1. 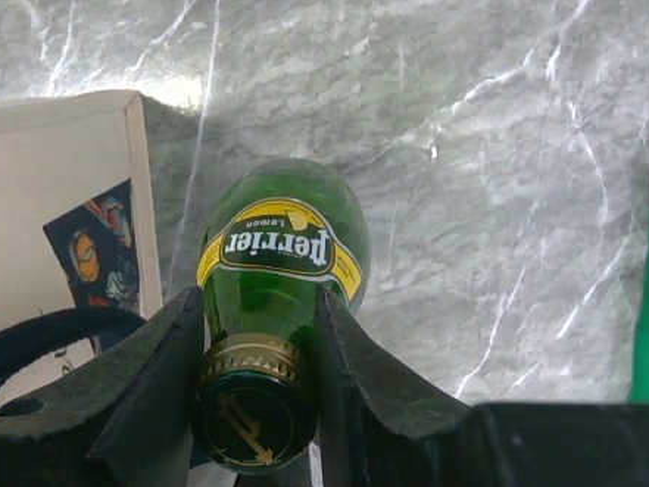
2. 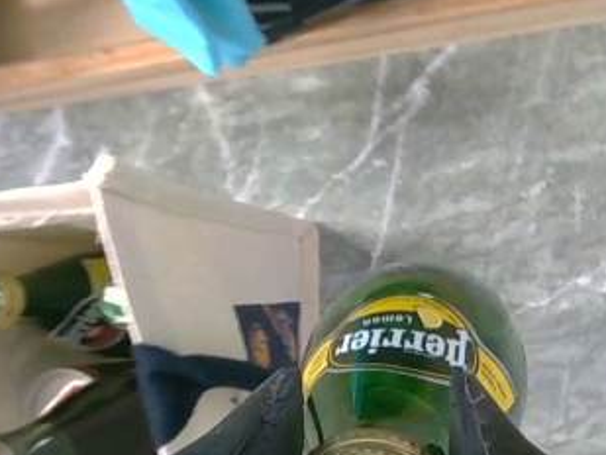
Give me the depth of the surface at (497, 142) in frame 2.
50.3 cm
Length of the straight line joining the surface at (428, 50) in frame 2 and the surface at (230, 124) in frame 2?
14.7 cm
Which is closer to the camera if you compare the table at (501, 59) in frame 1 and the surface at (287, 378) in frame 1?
the surface at (287, 378) in frame 1
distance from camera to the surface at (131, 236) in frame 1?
34.5 cm
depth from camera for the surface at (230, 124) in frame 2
55.8 cm
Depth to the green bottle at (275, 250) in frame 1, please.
17.3 cm
